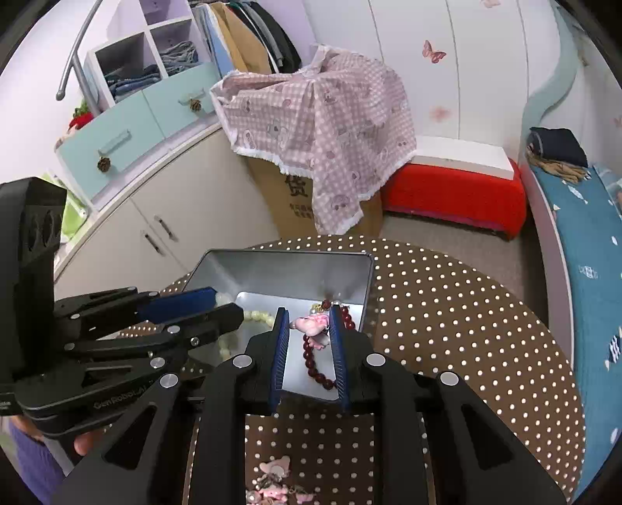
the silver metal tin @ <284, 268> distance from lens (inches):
7.3
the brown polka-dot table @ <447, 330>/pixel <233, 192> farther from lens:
pixel <233, 192>
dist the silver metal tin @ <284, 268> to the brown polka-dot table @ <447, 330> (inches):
5.5
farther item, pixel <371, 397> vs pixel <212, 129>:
pixel <212, 129>
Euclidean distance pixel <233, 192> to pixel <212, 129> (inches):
11.3
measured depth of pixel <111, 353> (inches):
2.9
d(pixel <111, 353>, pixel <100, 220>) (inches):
28.7
